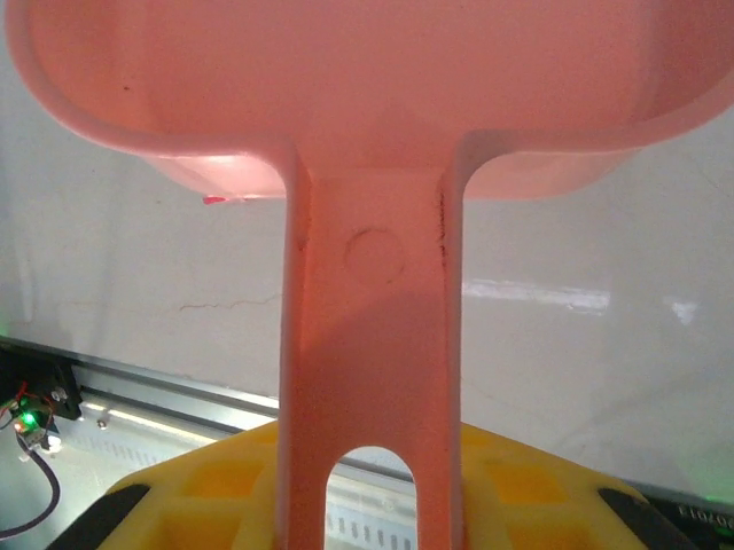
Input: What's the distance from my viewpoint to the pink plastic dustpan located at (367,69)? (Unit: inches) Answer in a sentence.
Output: Measured from the camera, the pink plastic dustpan located at (367,69) is 4.9 inches away.
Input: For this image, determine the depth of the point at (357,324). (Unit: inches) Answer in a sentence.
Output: Judging by eye, the point at (357,324) is 2.6 inches from the camera.
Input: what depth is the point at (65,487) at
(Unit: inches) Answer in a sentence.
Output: The depth of the point at (65,487) is 21.1 inches.
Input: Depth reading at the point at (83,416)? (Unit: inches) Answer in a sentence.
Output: From where the picture was taken, the point at (83,416) is about 17.7 inches away.
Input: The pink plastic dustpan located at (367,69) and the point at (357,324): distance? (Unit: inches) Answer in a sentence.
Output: The distance separating the pink plastic dustpan located at (367,69) and the point at (357,324) is roughly 3.4 inches.
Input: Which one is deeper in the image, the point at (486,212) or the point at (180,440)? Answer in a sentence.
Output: Between the point at (486,212) and the point at (180,440), the one that lies farther from the camera is the point at (180,440).
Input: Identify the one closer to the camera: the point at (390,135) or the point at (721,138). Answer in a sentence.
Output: Out of the point at (390,135) and the point at (721,138), closest to the camera is the point at (390,135).
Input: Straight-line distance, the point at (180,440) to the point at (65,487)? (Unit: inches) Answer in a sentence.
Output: The point at (180,440) and the point at (65,487) sit about 10.3 inches from each other.
